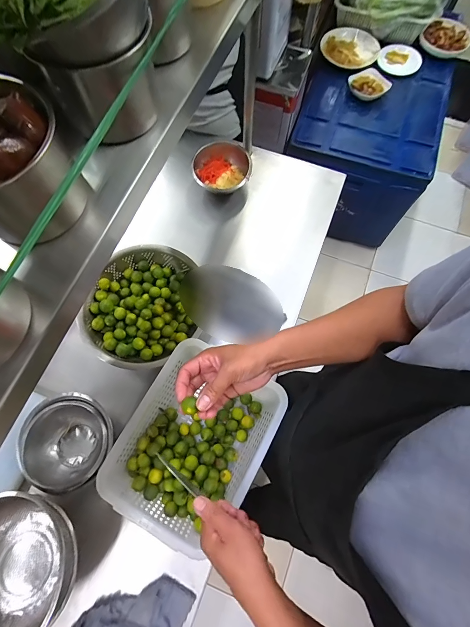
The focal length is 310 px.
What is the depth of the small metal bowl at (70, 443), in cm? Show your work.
Endpoints: (64, 394), (64, 493)
Actual span ≈ 18.9 cm
Span in the image = 493 − 394 = 99 px
Distance = focal length × actual span ÷ span in the image = 310 × 18.9 ÷ 99 = 59.2 cm
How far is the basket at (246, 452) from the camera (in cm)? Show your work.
Endpoints: (274, 381), (172, 549)
Actual span ≈ 37.4 cm
Span in the image = √((274 − 172)² + (549 − 381)²) = 197 px
Distance = focal length × actual span ÷ span in the image = 310 × 37.4 ÷ 197 = 58.9 cm
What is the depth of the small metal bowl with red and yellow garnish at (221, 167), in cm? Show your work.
Endpoints: (192, 167), (252, 167)
Actual span ≈ 15.5 cm
Span in the image = 252 − 192 = 60 px
Distance = focal length × actual span ÷ span in the image = 310 × 15.5 ÷ 60 = 80.1 cm
